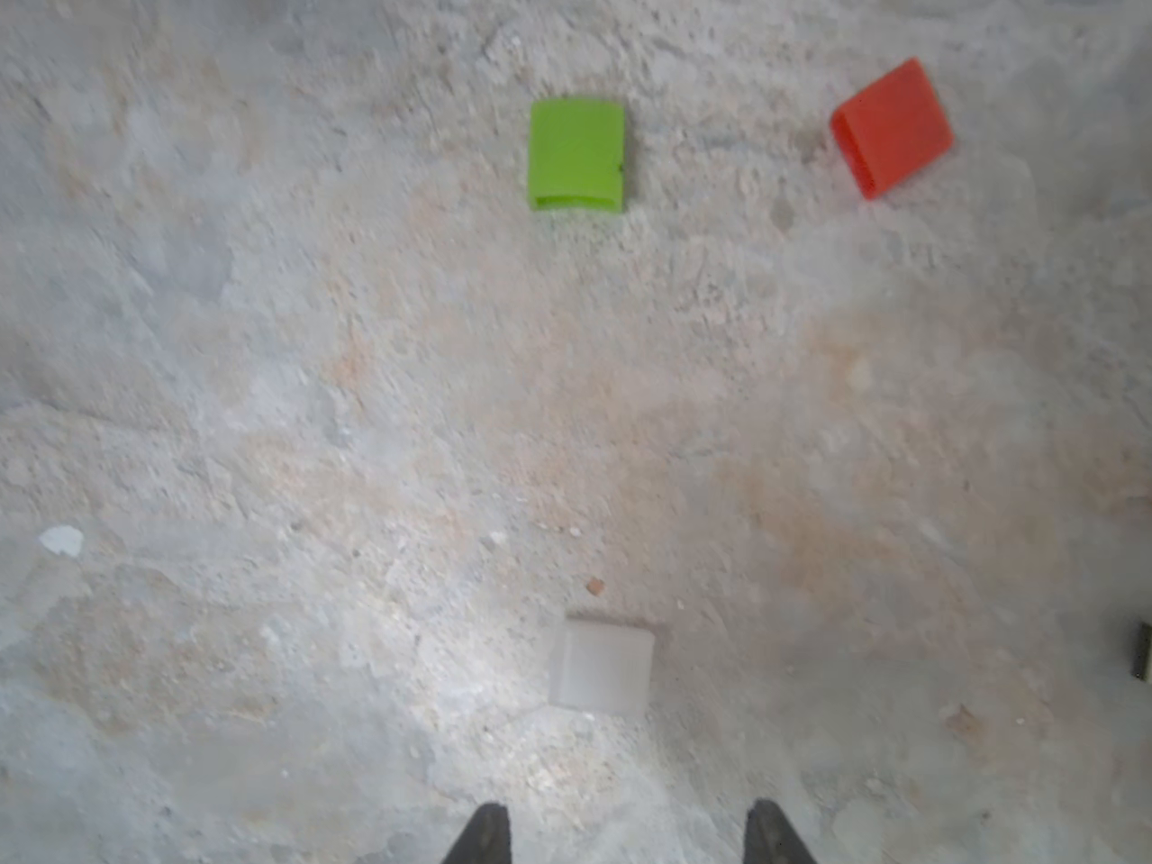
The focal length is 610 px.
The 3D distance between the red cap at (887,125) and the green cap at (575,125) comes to 0.059m.
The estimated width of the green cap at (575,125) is 0.018m.
